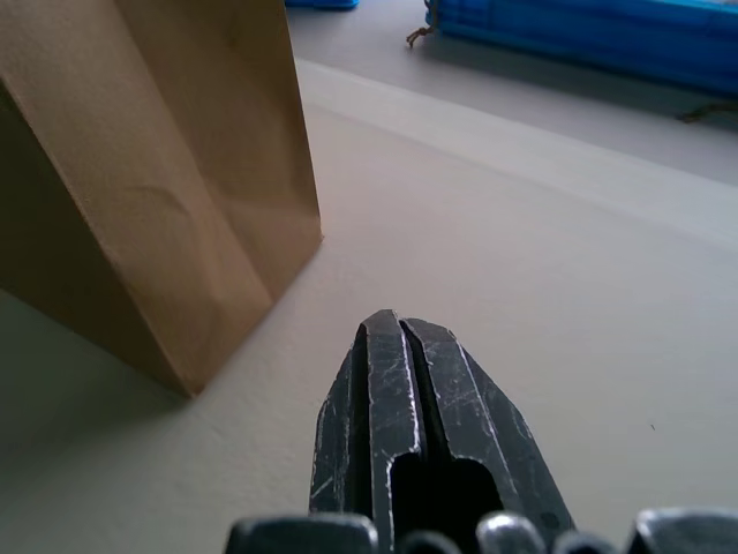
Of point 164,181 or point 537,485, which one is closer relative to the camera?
point 537,485

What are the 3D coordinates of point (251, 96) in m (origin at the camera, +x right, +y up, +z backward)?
(-0.036, 0.059, -0.148)

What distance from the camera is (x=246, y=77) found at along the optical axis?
14.4cm

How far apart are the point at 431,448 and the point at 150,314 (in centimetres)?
10.2

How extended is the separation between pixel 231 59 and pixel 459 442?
12.9cm

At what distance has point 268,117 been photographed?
0.16m

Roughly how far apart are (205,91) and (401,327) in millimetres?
98

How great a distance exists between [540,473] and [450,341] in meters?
0.03

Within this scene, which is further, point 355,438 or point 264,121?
point 264,121

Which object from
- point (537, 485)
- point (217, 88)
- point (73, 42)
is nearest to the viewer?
point (537, 485)

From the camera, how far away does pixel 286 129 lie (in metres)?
0.17

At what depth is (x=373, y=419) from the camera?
63 mm

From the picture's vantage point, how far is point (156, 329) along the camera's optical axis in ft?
0.45

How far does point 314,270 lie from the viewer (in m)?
0.20

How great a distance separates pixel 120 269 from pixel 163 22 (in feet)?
0.21

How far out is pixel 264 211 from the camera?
0.558 feet

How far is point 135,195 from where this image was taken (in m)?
0.12

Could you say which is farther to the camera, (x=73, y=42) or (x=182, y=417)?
(x=182, y=417)

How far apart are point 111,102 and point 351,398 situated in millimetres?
95

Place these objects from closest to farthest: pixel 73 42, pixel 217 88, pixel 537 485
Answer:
pixel 537 485 < pixel 73 42 < pixel 217 88

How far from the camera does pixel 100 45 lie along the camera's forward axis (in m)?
0.10

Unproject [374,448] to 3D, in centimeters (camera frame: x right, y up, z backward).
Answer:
(0.1, -2.2, -5.9)

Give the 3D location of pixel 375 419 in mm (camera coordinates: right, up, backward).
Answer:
(2, -20, -63)
